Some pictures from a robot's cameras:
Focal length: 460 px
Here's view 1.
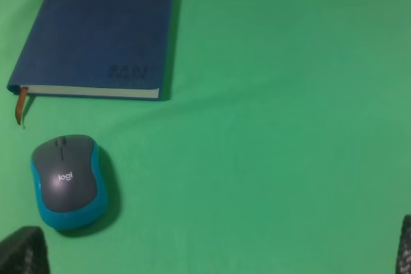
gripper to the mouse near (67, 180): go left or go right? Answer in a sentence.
Relative to my fingers, the mouse near (67, 180) is on my left.
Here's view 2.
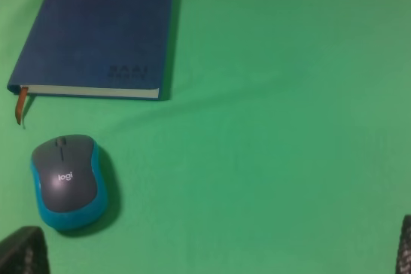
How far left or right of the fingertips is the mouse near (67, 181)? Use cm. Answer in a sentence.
The side-to-side move that centers the gripper on the mouse near (67, 181) is 10.9 cm left.
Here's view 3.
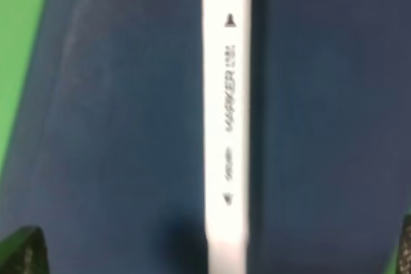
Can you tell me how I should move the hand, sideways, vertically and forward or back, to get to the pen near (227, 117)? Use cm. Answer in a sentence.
Expressed in the hand's own frame, the displacement to the pen near (227, 117) is 0.6 cm right, 1.4 cm up and 5.1 cm forward.
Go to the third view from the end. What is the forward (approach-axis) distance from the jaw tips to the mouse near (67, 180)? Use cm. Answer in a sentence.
The gripper's remaining advance to be level with the mouse near (67, 180) is 23.1 cm.
